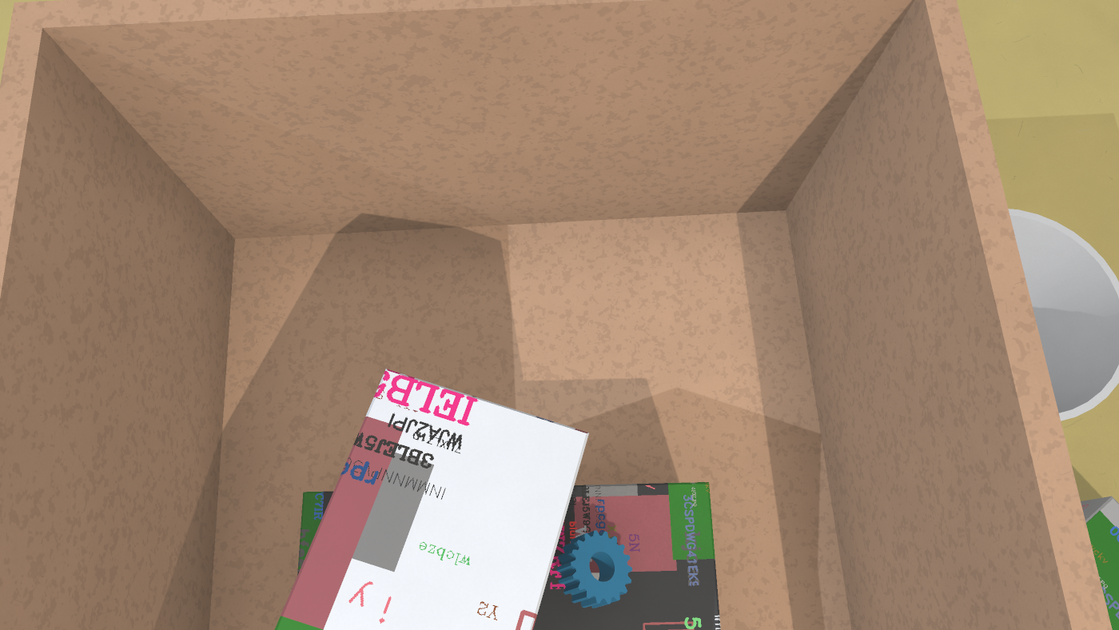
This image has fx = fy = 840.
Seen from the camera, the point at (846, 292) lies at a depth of 0.351 m.
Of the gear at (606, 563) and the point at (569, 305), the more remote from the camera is the point at (569, 305).
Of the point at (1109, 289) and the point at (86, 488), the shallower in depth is the point at (86, 488).
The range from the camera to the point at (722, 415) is 0.395 m.
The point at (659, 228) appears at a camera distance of 0.425 m.
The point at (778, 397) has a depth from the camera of 0.398 m.
